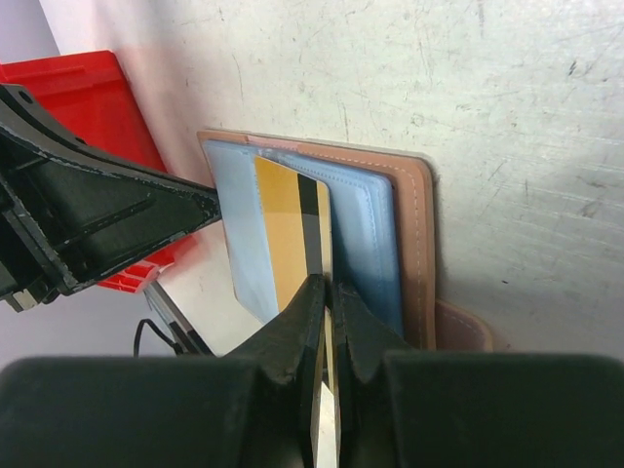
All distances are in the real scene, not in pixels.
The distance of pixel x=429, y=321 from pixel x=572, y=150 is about 63 mm.
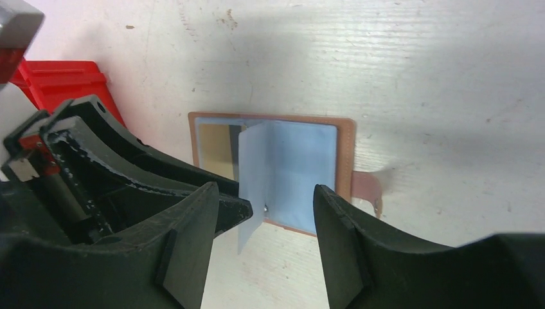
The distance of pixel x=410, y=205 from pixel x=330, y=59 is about 123 mm.
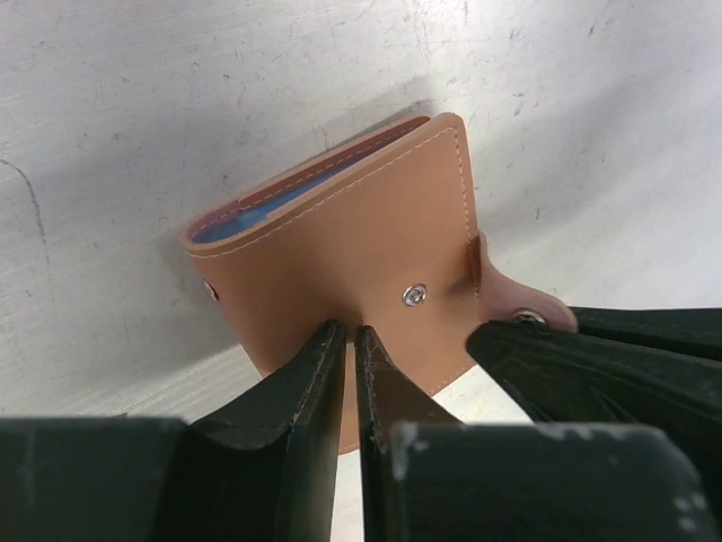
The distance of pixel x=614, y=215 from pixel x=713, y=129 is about 72 mm.
